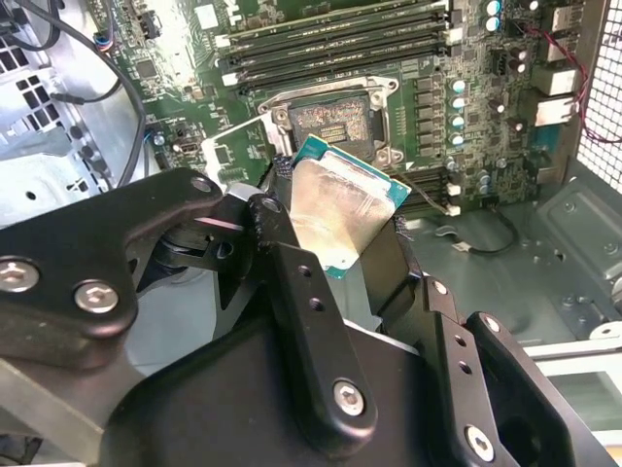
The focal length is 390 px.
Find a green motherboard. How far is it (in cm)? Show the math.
Location: (420, 87)
Endpoints: (145, 106), (567, 106)
Span in pixels = 567 − 145 = 422 px
True span ≈ 29.4 cm
Depth = focal length × true span ÷ span in pixels = 390 × 29.4 ÷ 422 = 27.2 cm
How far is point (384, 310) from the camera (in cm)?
12.4
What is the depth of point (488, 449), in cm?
6.5
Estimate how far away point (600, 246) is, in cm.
22.4
